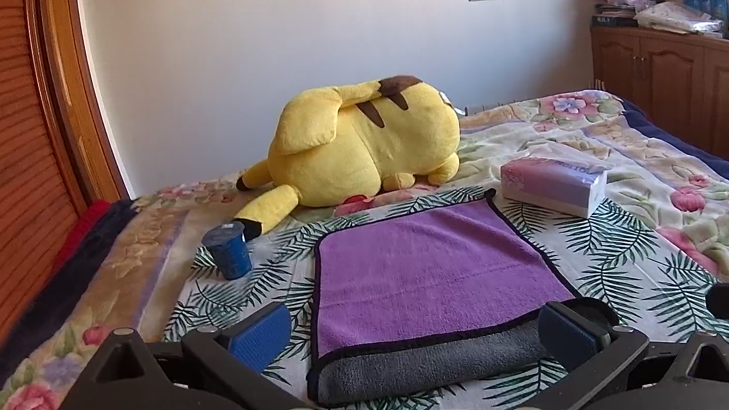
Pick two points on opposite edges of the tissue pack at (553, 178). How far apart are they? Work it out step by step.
Actual size ≈ 7.7 cm
Endpoints: (548, 209), (557, 160)
Apparent size = √((557 − 548)² + (209 − 160)²) = 50 px
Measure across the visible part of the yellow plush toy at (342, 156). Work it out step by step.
Actual size ≈ 22.2 cm
Endpoints: (322, 87), (354, 197)
Apparent size = √((354 − 322)² + (197 − 87)²) = 115 px
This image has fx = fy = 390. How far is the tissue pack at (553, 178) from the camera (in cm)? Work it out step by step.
Distance from the camera = focal length × actual size / apparent size = 390 × 7.7 / 50 = 60.1 cm
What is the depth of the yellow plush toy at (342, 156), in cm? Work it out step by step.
Distance from the camera = focal length × actual size / apparent size = 390 × 22.2 / 115 = 75.3 cm
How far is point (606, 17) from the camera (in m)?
1.58
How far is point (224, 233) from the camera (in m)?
0.51
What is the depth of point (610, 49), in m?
1.62
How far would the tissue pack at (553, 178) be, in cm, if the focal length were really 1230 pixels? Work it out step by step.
Distance from the camera = focal length × actual size / apparent size = 1230 × 7.7 / 50 = 189.4 cm
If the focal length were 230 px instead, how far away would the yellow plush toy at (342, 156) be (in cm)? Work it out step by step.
Distance from the camera = focal length × actual size / apparent size = 230 × 22.2 / 115 = 44.4 cm
